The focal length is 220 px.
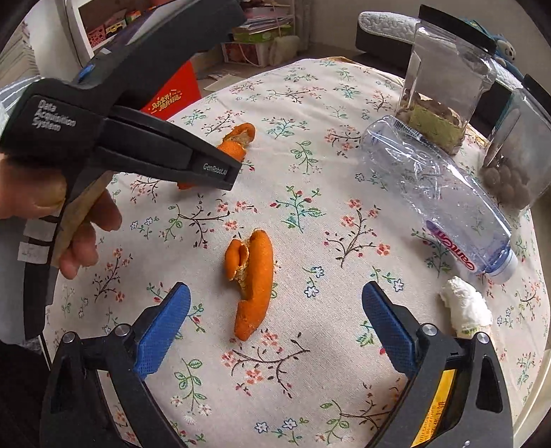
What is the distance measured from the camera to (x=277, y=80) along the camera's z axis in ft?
0.948

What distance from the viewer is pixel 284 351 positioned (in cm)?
12.3

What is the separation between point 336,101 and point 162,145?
0.249 meters

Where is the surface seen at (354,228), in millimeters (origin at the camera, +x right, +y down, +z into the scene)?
(60, 4, 160)

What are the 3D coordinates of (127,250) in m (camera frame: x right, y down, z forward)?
(-0.134, 0.024, 0.165)

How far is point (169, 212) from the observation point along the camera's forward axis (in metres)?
0.181

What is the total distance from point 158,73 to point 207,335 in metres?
0.149

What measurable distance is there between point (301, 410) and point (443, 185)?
184 mm

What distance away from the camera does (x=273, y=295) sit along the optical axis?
0.465ft

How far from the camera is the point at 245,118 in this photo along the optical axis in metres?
0.241

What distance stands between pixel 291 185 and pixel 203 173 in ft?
0.338

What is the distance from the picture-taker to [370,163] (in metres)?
0.191

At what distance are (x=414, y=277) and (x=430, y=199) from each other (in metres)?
0.059

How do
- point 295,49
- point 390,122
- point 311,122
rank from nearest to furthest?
point 390,122, point 311,122, point 295,49

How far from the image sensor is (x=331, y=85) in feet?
0.865

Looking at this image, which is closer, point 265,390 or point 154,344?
point 154,344

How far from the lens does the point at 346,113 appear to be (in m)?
0.233

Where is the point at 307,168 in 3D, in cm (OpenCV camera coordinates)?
(2.9, -5.0, 19.1)

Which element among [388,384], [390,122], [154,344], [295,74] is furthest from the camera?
[295,74]

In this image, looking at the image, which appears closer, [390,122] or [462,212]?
[462,212]

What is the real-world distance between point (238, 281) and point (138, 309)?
0.288 ft

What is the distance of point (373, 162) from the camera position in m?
0.191
